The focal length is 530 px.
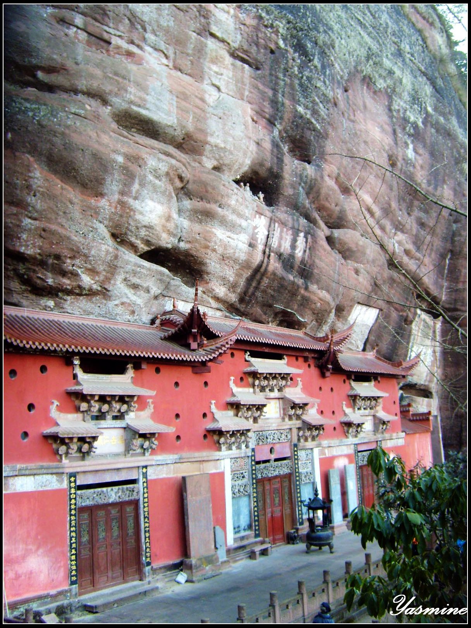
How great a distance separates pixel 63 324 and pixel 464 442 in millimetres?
23878

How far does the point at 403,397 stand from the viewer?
91.0ft

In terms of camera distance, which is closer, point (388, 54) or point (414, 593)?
point (414, 593)

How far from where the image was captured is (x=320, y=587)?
1012cm

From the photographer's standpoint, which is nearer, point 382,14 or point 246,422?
point 246,422

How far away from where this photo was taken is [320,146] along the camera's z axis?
2091 cm

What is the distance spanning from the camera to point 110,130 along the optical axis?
14109 millimetres

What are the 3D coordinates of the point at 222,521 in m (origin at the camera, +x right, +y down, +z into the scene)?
(-0.32, 5.29, 13.66)

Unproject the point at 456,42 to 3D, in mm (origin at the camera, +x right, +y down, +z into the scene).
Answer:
(13825, -17005, 33469)

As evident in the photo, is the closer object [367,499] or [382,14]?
[367,499]

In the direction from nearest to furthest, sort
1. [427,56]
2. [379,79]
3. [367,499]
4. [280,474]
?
[280,474] < [367,499] < [379,79] < [427,56]

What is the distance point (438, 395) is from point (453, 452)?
3.60 meters

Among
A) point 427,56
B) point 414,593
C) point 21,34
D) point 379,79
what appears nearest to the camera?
point 414,593

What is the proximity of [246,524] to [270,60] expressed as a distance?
15334mm

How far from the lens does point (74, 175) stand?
13266 mm

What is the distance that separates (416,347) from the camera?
1088 inches

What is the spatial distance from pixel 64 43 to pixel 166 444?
10.4 meters

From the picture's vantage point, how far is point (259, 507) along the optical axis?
15.1 meters

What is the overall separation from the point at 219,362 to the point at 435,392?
18.0m

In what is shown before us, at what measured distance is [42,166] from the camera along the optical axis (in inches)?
504

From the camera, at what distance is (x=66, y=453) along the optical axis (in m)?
10.6

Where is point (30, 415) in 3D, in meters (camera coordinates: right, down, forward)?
(-3.99, 1.98, 10.39)

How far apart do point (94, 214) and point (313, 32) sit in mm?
12801
